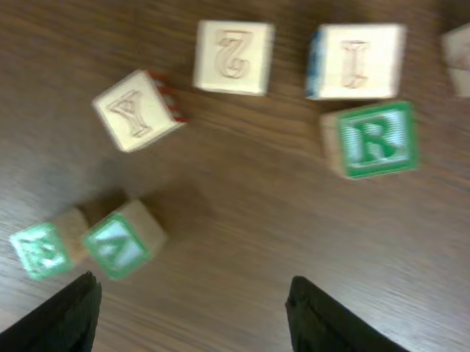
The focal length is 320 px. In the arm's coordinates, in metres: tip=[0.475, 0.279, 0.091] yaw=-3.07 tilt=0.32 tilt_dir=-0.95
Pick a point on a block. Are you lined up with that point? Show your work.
Block: at (235, 43)
Where the gripper would land: (221, 209)
Offset right in the picture ≈ 0.007 m
Offset up in the picture ≈ 0.086 m
Picture right, in the arm's axes = (cos(yaw), sin(yaw)) = (cos(-3.07), sin(-3.07)) = (-0.997, -0.072)
Picture up, in the arm's axes = (-sin(yaw), cos(yaw)) = (0.072, -0.997)
Move = offset right × picture right + offset up × picture up = 0.007 × (-0.997, -0.072) + 0.086 × (0.072, -0.997) = (-0.001, -0.086) m
Target = tip + move = (0.475, 0.279) + (-0.001, -0.086) = (0.474, 0.193) m
Length of the move = √((-0.001)² + (-0.086)²) = 0.086 m
Lined up (within 0.02 m)? 0.086 ≥ 0.02, so no
